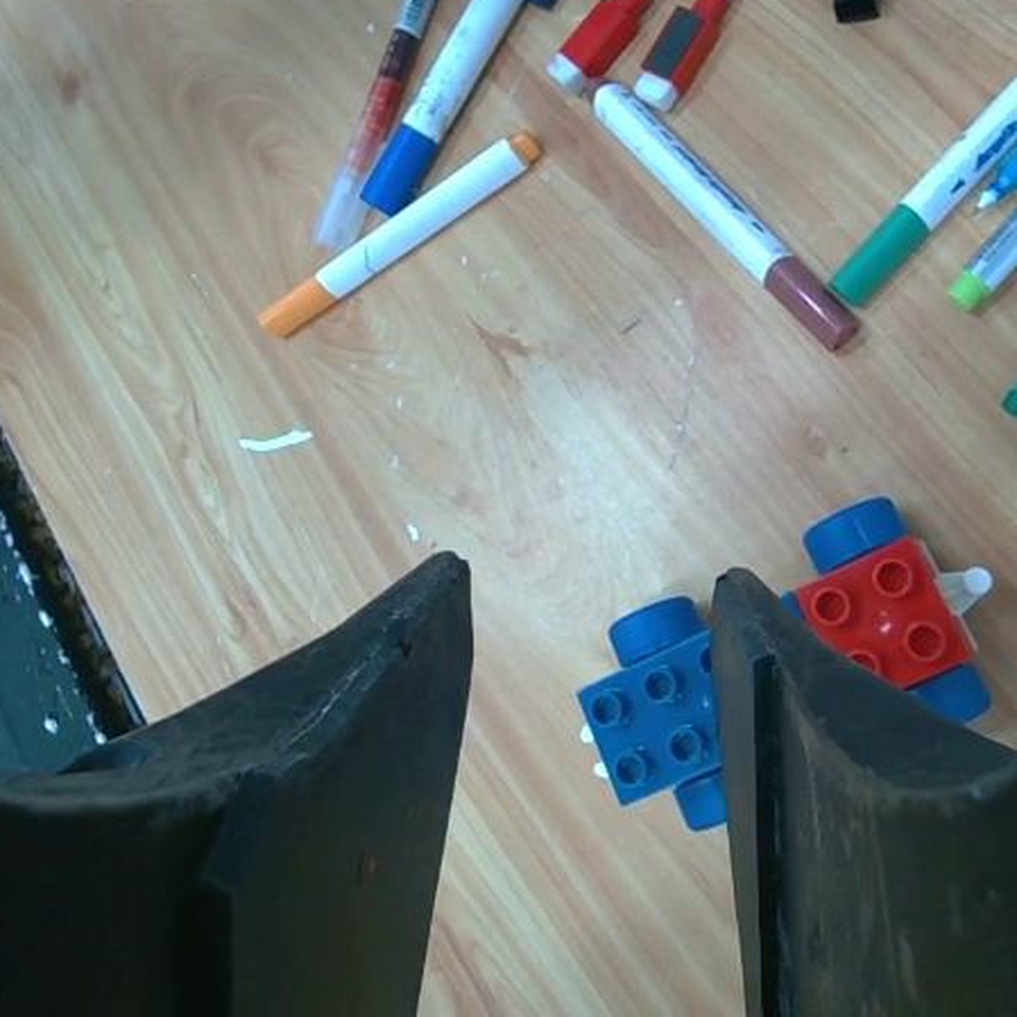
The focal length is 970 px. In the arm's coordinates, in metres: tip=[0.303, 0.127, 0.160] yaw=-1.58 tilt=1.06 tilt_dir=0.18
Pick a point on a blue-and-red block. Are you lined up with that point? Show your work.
Blue-and-red block: pixel (879, 603)
Spot straight below the gripper: (774, 599)
Error right in the picture ≈ 0.035 m
Error up in the picture ≈ -0.002 m
Picture right, in the arm's axes = (cos(yaw), sin(yaw)) = (cos(-1.58), sin(-1.58)) = (-0.009, -1.000)
Picture up, in the arm's axes = (-sin(yaw), cos(yaw)) = (1.000, -0.009)
Move = error right * picture right + error up * picture up = 0.035 * (-0.009, -1.000) + (-0.002) * (1.000, -0.009) = (-0.002, -0.035) m
Goal = tip + move = (0.303, 0.127) + (-0.002, -0.035) = (0.301, 0.092) m
Distance to move = sqrt((-0.002)^2 + (-0.035)^2) = 0.035 m
Lined up (within 0.02 m)? 0.035 >= 0.02, so no
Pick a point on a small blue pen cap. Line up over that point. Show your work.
Small blue pen cap: pixel (406, 157)
Spot straight below the gripper: (774, 599)
Error right in the picture ≈ -0.122 m
Error up in the picture ≈ 0.155 m
Picture right, in the arm's axes = (cos(yaw), sin(yaw)) = (cos(-1.58), sin(-1.58)) = (-0.009, -1.000)
Picture up, in the arm's axes = (-sin(yaw), cos(yaw)) = (1.000, -0.009)
Move = error right * picture right + error up * picture up = -0.122 * (-0.009, -1.000) + 0.155 * (1.000, -0.009) = (0.156, 0.121) m
Goal = tip + move = (0.303, 0.127) + (0.156, 0.121) = (0.459, 0.248) m
Distance to move = sqrt(0.156^2 + 0.121^2) = 0.197 m
Lined up to begin with (within 0.02 m)? 0.197 >= 0.02, so no
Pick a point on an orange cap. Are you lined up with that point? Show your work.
Orange cap: pixel (286, 315)
Spot straight below the gripper: (774, 599)
Error right in the picture ≈ -0.177 m
Error up in the picture ≈ 0.106 m
Picture right, in the arm's axes = (cos(yaw), sin(yaw)) = (cos(-1.58), sin(-1.58)) = (-0.009, -1.000)
Picture up, in the arm's axes = (-sin(yaw), cos(yaw)) = (1.000, -0.009)
Move = error right * picture right + error up * picture up = -0.177 * (-0.009, -1.000) + 0.106 * (1.000, -0.009) = (0.108, 0.176) m
Goal = tip + move = (0.303, 0.127) + (0.108, 0.176) = (0.411, 0.303) m
Distance to move = sqrt(0.108^2 + 0.176^2) = 0.206 m
Lined up (within 0.02 m)? 0.206 >= 0.02, so no
